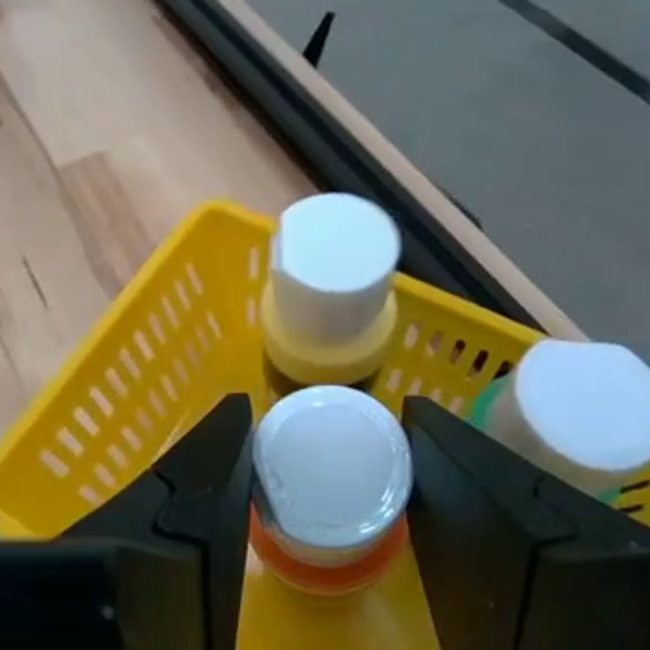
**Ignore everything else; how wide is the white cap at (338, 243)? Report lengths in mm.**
25 millimeters

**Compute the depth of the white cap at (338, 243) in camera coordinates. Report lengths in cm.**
12.3 centimeters

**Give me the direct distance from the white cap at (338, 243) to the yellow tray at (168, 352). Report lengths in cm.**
9.1 centimeters

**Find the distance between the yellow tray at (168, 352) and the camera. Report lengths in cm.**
19.6 centimeters

